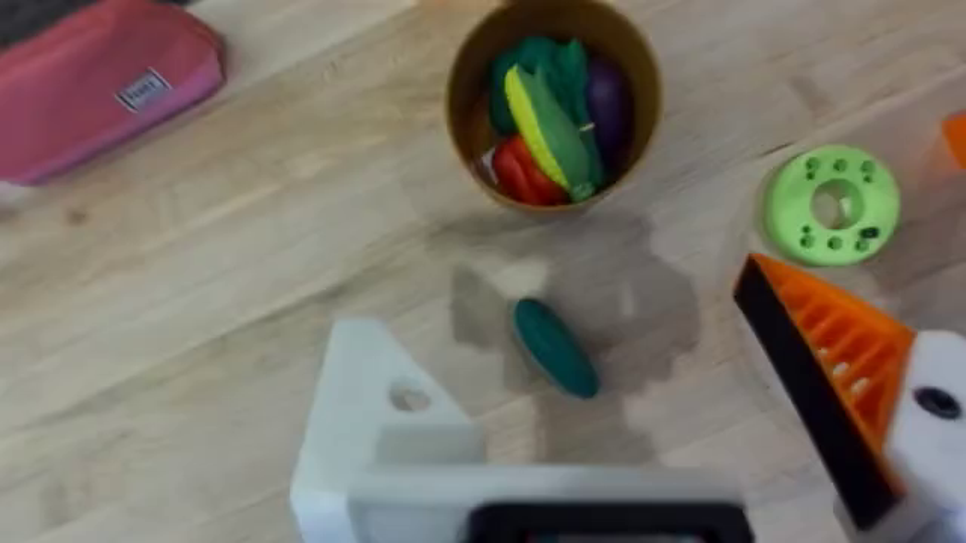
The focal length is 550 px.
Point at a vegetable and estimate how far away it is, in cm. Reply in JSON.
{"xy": [554, 347], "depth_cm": 41.1}
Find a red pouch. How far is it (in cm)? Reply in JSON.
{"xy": [101, 82], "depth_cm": 40.6}
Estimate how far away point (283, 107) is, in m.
0.487
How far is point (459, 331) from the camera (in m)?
0.451
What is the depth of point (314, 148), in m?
0.480
